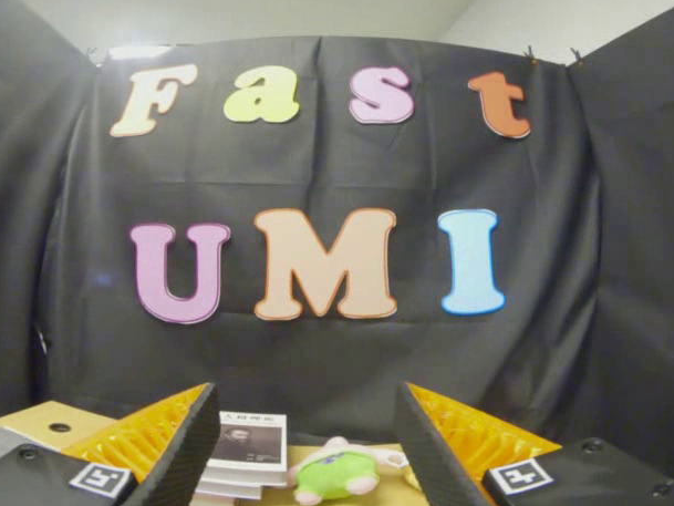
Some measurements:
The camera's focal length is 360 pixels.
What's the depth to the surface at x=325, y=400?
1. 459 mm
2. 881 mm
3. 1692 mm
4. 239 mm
2. 881 mm
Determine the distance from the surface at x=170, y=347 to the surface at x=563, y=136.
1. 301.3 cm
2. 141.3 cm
2. 141.3 cm
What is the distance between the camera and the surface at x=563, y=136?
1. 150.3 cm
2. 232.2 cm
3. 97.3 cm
3. 97.3 cm
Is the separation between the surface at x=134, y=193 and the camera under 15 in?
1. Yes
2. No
2. No
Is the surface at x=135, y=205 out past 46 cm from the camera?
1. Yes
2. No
1. Yes
